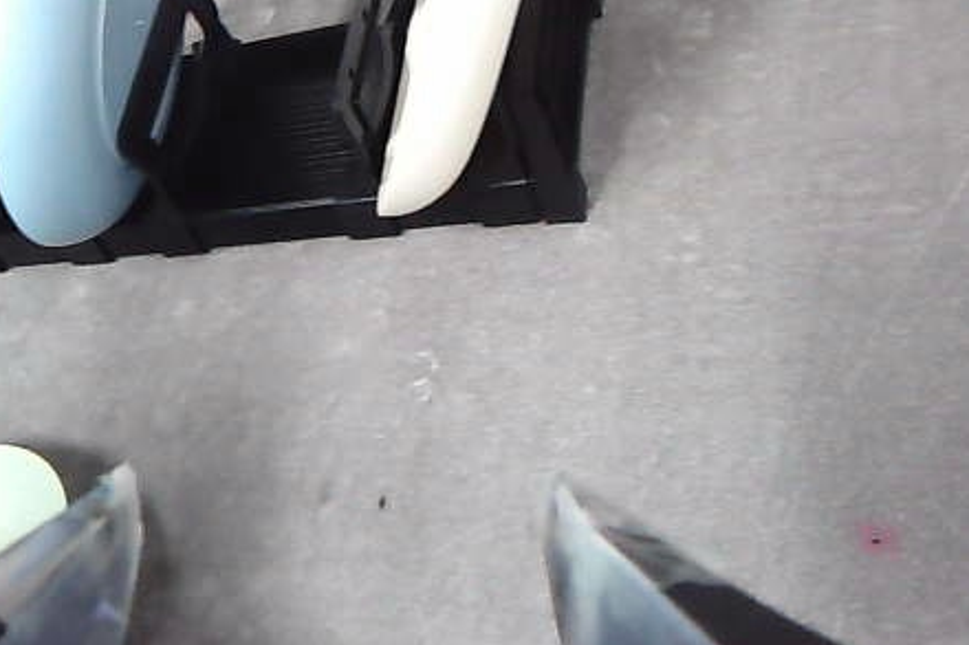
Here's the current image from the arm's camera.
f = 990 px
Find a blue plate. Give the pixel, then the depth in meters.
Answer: column 73, row 7, 0.337m
